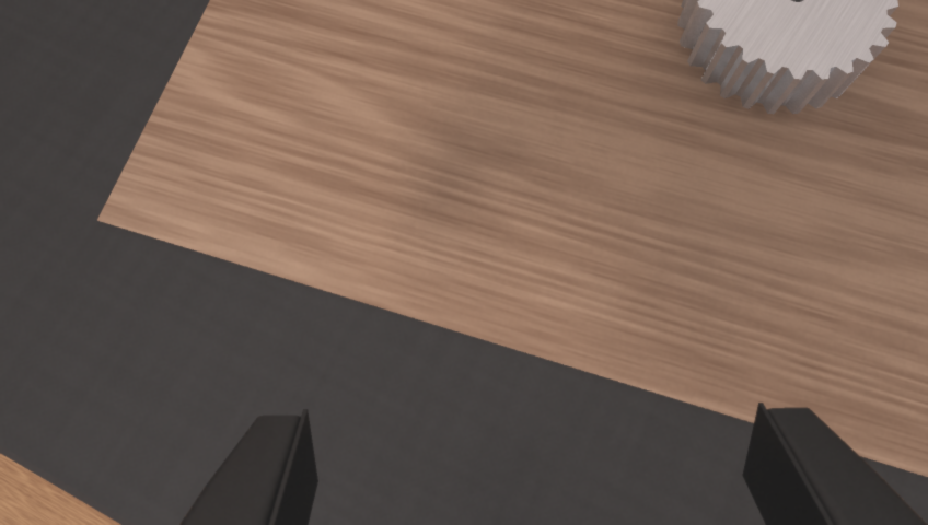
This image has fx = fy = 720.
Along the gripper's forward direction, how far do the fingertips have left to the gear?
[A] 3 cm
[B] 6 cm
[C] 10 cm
C
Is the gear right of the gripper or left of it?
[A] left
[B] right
B
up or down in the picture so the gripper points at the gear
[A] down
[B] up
B
